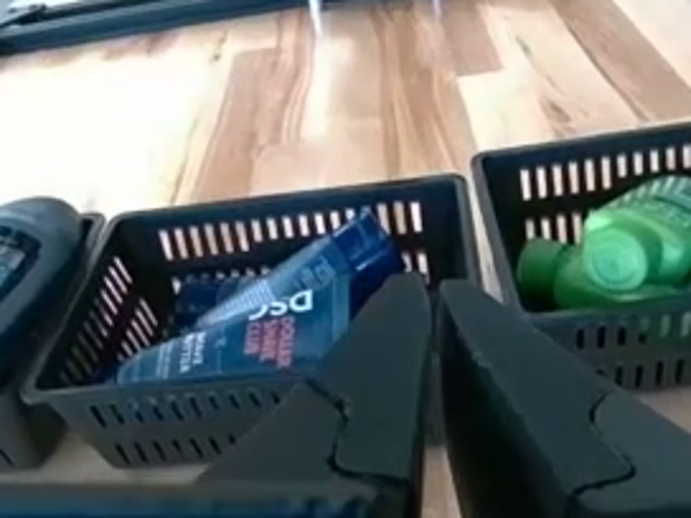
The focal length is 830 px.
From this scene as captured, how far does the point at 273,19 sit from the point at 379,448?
70.7 centimetres

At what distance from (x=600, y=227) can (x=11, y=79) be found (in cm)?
59.1

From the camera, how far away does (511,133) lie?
0.484 meters

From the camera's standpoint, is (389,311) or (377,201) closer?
(389,311)

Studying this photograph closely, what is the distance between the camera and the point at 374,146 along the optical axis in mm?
501

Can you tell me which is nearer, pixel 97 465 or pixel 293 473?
pixel 293 473

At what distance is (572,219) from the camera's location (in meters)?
0.365

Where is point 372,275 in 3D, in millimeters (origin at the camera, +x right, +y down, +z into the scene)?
(10, 6, 318)

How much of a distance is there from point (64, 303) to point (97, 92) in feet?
1.227

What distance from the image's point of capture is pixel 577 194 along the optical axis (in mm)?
361

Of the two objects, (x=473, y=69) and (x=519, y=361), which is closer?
(x=519, y=361)

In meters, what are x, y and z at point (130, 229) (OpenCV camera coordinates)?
(-0.095, -0.013, 0.368)

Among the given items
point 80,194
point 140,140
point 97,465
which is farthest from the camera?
point 140,140

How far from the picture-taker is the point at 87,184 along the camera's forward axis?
1.720ft

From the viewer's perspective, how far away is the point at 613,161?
35.6cm

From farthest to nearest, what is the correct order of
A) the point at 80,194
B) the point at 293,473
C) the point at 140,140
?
the point at 140,140, the point at 80,194, the point at 293,473

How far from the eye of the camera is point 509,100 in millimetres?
522

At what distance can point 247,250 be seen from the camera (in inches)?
14.53

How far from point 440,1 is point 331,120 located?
220 mm

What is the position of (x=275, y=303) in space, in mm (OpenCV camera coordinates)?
(-26, 16, 306)

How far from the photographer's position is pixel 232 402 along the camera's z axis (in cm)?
28.2

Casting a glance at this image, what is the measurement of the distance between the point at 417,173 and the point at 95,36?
0.437 metres

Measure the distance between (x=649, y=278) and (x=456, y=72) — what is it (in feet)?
1.047
